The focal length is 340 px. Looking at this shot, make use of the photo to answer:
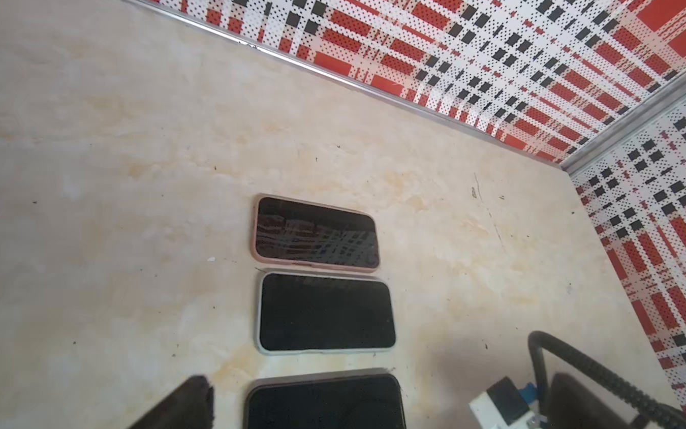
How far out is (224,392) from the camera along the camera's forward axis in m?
0.305

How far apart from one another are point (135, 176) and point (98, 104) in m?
0.088

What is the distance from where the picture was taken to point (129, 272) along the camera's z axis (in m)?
0.317

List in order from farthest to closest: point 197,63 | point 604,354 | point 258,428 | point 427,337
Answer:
point 604,354
point 197,63
point 427,337
point 258,428

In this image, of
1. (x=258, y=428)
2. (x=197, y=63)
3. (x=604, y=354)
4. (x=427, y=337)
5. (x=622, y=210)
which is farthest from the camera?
(x=622, y=210)

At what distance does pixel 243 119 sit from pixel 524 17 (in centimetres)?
49.0

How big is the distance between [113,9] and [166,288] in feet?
1.133

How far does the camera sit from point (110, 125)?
0.372 meters

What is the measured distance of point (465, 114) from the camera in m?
0.728

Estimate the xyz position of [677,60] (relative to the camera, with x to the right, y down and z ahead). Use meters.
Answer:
(0.671, -0.289, 0.609)

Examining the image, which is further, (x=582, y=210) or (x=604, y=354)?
(x=582, y=210)

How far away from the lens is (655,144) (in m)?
0.687

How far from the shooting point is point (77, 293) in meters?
0.296

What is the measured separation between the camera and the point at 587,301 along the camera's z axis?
22.84 inches

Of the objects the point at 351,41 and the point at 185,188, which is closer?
the point at 185,188

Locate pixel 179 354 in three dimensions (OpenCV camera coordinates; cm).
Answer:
(-13.2, 10.7, 30.4)

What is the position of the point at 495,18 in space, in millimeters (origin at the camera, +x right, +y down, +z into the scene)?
(261, -314, 550)

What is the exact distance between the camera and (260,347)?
0.324m

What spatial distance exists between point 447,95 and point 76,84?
0.592 m

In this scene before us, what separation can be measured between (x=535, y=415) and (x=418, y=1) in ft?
1.760

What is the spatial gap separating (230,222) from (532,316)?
0.446 metres

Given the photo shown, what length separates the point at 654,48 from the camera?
588 mm

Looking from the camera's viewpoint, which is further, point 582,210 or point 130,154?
point 582,210
